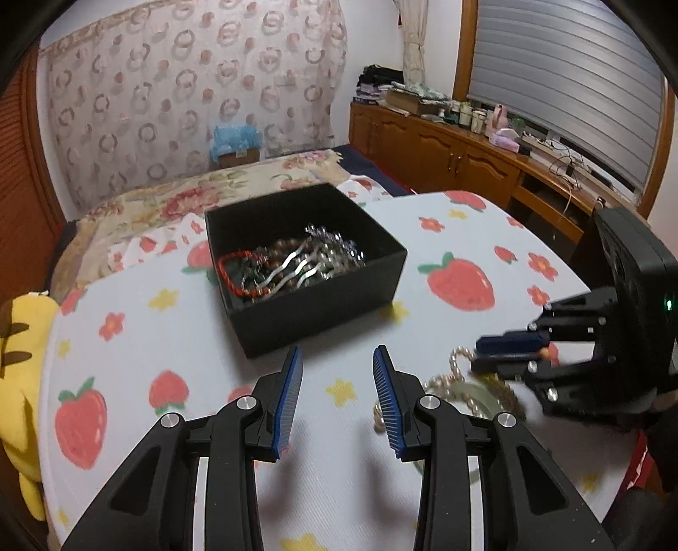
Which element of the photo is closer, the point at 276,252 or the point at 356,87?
the point at 276,252

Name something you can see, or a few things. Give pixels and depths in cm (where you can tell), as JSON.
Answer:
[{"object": "yellow plush toy", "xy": [21, 339]}, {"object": "red cord bracelet", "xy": [231, 276]}, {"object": "pearls", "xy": [456, 373], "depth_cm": 17.6}, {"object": "black open box", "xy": [322, 297], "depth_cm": 16.7}, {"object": "wooden cabinet", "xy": [445, 157], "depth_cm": 130.0}]

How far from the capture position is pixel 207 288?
0.725 feet

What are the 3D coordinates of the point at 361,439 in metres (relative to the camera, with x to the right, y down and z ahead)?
(0.014, 0.094, 0.143)

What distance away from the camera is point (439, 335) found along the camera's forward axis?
0.201 m

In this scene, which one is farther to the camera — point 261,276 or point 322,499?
point 261,276

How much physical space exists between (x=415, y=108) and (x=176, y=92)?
5.308 feet

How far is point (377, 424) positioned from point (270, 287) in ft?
0.431

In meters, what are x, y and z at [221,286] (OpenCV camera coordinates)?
(-0.073, -0.001, 0.152)

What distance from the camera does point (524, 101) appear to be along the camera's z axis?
1.000 m

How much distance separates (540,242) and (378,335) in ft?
1.105

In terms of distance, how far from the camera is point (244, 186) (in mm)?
1004

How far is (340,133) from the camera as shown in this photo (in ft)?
6.494

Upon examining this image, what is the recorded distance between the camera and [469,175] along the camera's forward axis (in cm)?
120.5

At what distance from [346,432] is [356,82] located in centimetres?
239.6

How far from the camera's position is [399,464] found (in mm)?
131

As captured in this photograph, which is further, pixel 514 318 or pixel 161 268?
pixel 161 268

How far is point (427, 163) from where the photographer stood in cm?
143.6
